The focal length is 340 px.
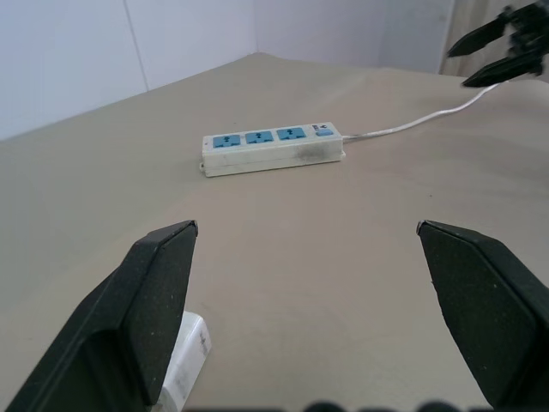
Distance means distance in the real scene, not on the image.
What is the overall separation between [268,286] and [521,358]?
8.15 inches

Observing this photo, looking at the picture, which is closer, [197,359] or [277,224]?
[197,359]

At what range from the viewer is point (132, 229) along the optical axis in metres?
0.322

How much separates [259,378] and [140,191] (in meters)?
0.255

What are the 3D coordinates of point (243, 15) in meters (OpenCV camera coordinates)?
(-0.083, -0.500, 0.868)

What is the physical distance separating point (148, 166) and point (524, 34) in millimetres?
463

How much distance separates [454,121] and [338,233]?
0.320 metres

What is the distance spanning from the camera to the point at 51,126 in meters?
0.562

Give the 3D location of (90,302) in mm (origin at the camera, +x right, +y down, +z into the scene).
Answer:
(-35, 18, 63)

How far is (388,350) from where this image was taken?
0.212m

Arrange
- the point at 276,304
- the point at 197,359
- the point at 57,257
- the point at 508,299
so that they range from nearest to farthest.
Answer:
the point at 508,299, the point at 197,359, the point at 276,304, the point at 57,257

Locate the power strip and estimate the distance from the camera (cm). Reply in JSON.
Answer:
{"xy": [273, 152], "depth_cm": 39.3}

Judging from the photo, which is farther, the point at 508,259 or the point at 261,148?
the point at 261,148

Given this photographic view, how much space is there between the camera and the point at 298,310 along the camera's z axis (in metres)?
0.241

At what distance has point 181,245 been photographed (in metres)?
0.088

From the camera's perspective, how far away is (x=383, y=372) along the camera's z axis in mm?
200

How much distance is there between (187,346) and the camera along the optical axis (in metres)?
0.184

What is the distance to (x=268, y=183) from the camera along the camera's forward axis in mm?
381
